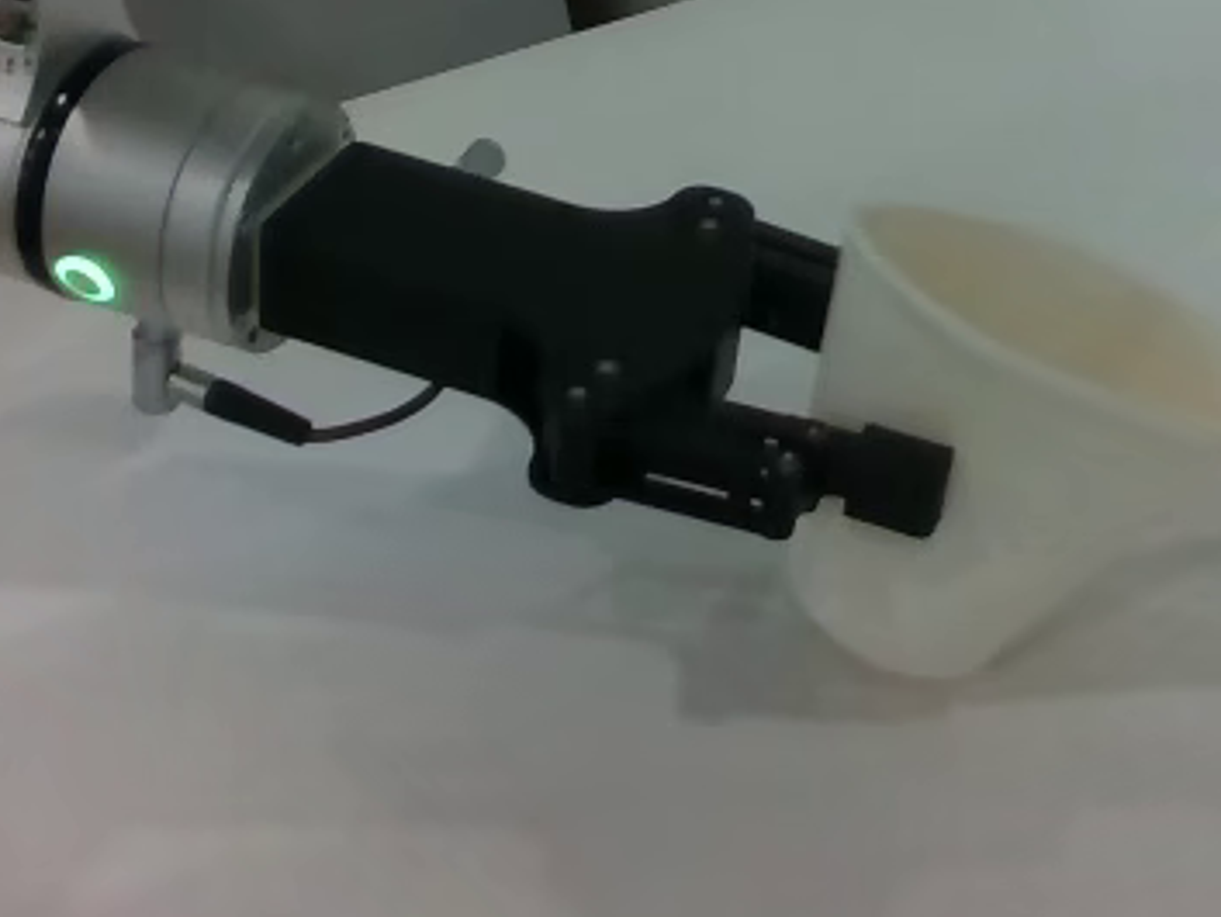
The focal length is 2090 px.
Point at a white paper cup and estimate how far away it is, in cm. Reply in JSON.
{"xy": [1091, 410], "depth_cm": 39.0}
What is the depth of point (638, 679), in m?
0.461
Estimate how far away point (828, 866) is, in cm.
40.1
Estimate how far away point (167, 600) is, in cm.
51.7
